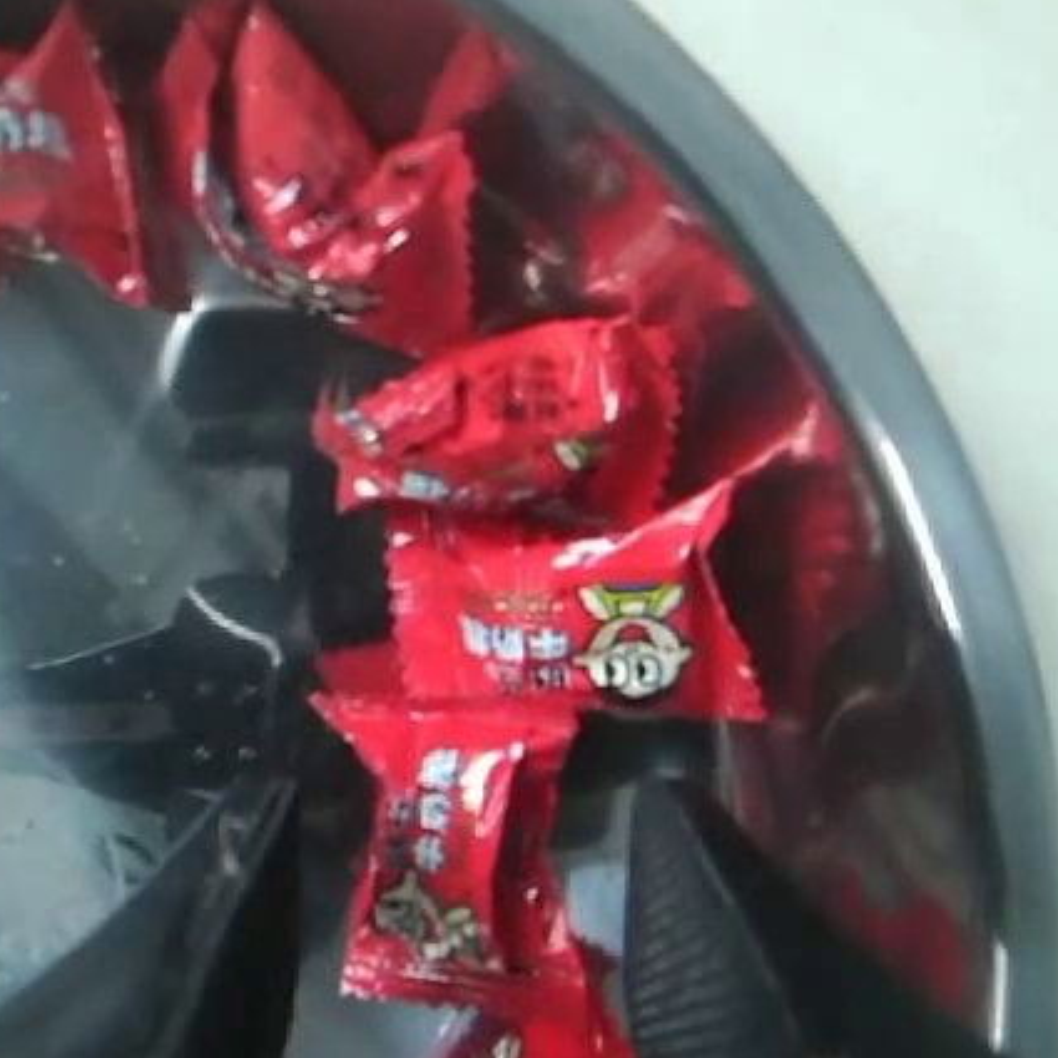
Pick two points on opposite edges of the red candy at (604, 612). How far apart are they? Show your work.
True span ≈ 3.7 cm
Edges: (397, 629), (719, 603)
Apparent span = sqrt((719 - 397)^2 + (629 - 603)^2) = 323 px
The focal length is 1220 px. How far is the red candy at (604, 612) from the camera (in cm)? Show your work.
Depth = focal length * true span / apparent span = 1220 * 3.7 / 323 = 14.0 cm
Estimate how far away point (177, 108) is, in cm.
11.8
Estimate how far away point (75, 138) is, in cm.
11.7
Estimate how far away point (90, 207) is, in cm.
11.8
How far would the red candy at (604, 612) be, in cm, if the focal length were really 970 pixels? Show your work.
Depth = focal length * true span / apparent span = 970 * 3.7 / 323 = 11.1 cm
